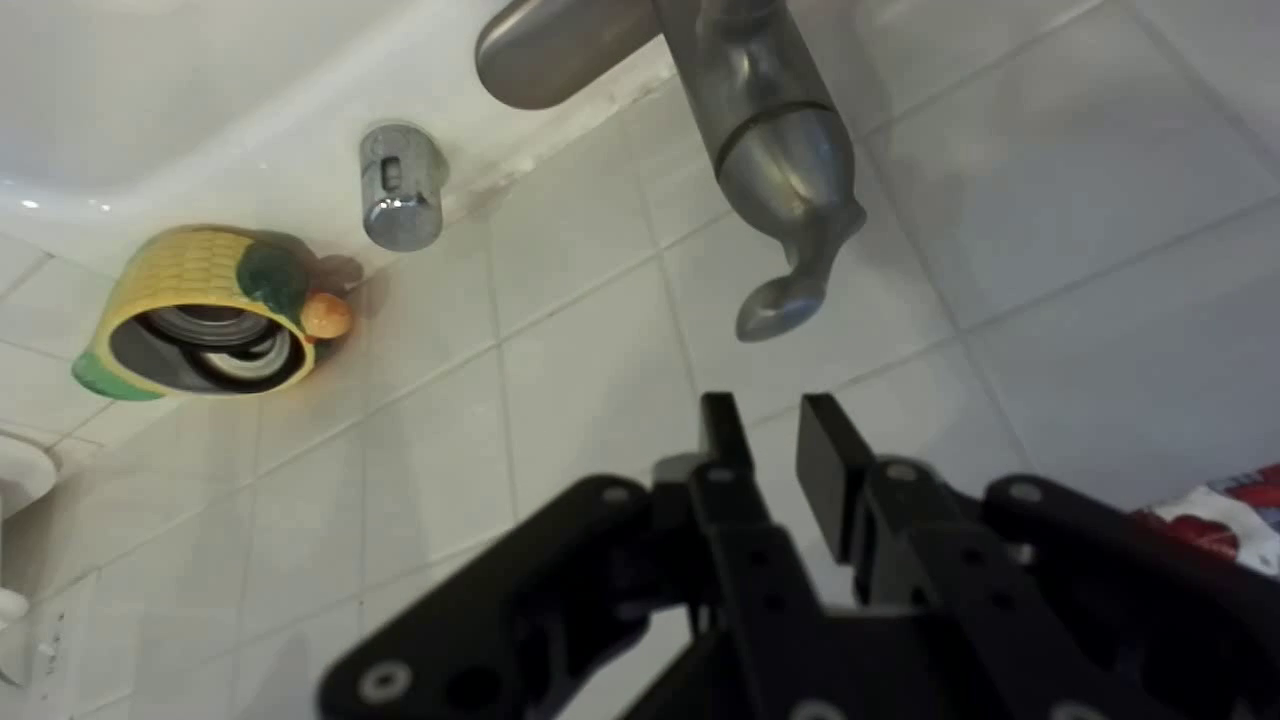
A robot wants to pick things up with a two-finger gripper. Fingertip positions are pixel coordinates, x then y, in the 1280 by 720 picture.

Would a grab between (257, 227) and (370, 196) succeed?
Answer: No

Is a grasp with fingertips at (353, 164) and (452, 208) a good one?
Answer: Yes

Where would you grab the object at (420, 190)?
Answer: [[343, 187], [459, 194]]

